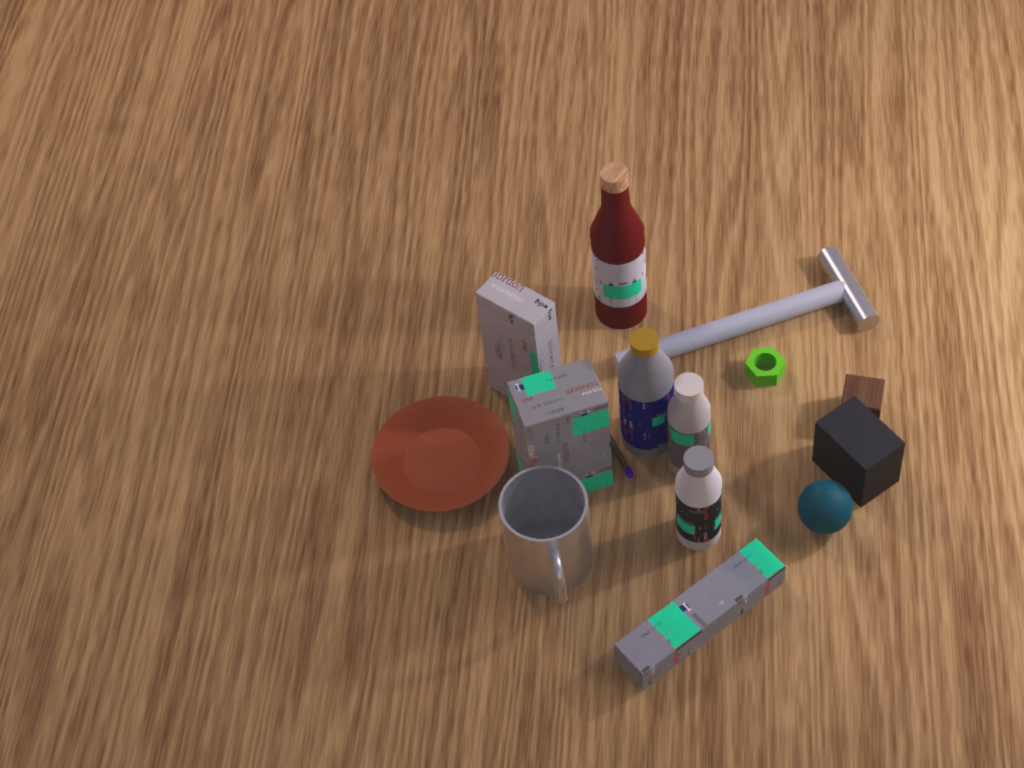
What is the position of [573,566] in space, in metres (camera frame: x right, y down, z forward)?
(0.063, 0.186, 1.829)

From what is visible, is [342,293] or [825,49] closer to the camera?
[342,293]

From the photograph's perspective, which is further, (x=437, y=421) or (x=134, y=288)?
(x=134, y=288)

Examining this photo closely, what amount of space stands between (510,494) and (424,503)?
0.13m

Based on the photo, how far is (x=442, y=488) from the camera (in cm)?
194.4

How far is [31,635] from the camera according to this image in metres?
1.88

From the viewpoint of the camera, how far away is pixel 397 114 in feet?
7.52

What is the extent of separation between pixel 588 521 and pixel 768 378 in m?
0.30

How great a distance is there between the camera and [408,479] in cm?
195.4

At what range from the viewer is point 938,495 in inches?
74.49

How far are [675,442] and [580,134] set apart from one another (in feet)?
1.73

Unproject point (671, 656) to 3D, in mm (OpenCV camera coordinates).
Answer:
(158, 270, 1776)

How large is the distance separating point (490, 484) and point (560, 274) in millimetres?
313

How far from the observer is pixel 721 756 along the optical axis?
5.703 feet

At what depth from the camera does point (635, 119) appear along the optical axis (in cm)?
225.4

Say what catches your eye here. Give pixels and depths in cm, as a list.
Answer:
- mug (544, 516): 189.8 cm
- hammer (780, 310): 202.6 cm

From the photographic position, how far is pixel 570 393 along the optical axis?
5.969 feet

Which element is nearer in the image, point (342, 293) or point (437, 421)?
point (437, 421)
